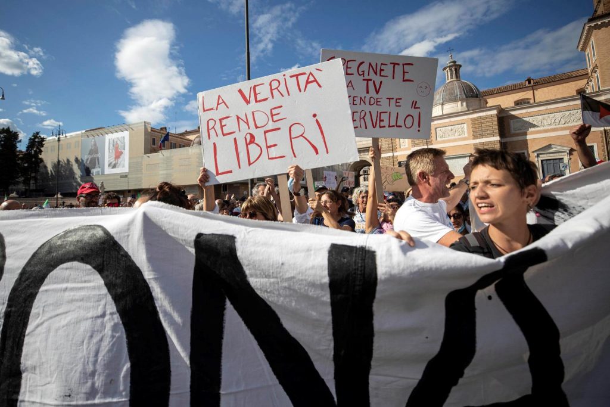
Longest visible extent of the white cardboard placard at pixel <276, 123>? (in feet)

Roughly 3.3 ft.

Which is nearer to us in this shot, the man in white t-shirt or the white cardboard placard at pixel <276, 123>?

The man in white t-shirt.

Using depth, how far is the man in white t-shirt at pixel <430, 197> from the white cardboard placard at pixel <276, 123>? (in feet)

Roughly 3.6 ft.

